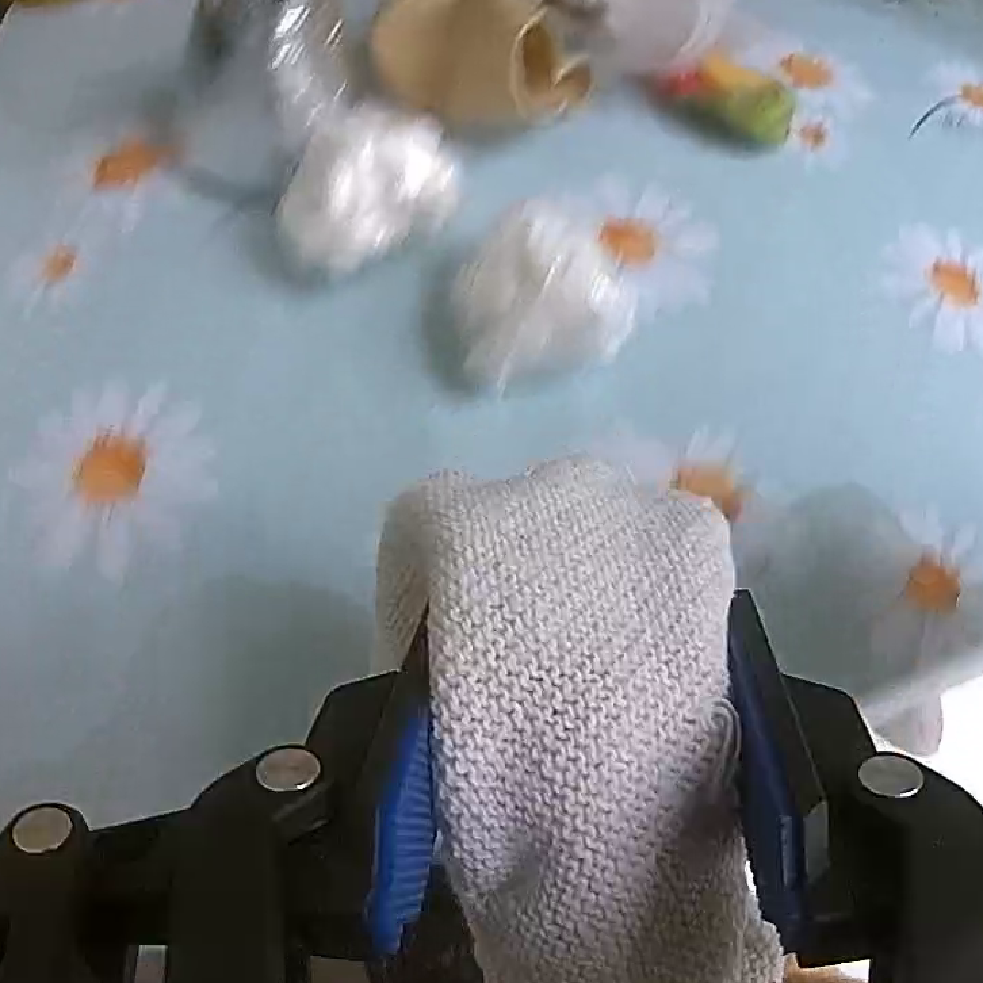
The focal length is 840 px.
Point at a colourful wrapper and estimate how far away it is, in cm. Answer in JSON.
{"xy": [727, 99], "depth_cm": 31.1}
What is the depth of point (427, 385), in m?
0.245
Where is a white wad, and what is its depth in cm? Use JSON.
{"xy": [531, 306], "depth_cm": 22.4}
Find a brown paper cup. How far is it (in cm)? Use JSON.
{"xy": [475, 45], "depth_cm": 27.1}
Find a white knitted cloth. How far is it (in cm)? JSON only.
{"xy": [592, 723], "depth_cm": 8.8}
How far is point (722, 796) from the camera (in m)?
0.095
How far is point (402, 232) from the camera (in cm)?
24.9
